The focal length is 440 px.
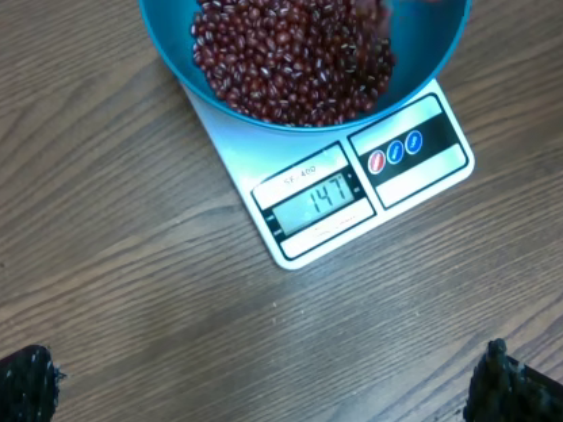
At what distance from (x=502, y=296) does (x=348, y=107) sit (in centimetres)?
17.3

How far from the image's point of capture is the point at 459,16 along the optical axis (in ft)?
0.724

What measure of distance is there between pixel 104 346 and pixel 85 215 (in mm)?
91

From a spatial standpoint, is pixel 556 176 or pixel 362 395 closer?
pixel 362 395

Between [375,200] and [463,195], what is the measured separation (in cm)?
6.9

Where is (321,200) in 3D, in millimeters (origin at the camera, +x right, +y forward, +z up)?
(26, 291, 7)

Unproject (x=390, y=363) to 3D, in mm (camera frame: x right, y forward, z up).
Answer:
(74, 299, -104)

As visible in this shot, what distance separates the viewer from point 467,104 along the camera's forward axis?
321 millimetres

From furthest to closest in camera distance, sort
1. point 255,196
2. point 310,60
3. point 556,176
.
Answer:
point 556,176 → point 255,196 → point 310,60

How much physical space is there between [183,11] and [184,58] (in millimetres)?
33

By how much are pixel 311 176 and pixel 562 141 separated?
18.7 cm

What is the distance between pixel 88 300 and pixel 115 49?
0.181 m

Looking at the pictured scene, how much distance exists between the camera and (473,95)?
0.322 meters

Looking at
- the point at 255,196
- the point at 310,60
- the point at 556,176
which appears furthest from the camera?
the point at 556,176

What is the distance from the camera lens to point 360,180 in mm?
294

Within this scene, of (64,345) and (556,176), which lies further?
(556,176)

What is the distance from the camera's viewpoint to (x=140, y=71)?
0.316 m

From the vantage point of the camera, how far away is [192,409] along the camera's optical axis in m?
0.291

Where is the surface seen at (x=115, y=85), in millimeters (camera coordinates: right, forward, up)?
(-119, 314, 90)

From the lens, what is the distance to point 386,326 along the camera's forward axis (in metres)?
0.302

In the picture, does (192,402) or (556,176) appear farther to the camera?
(556,176)

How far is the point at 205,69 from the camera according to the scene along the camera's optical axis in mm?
265

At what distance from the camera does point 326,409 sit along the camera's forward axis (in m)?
0.294
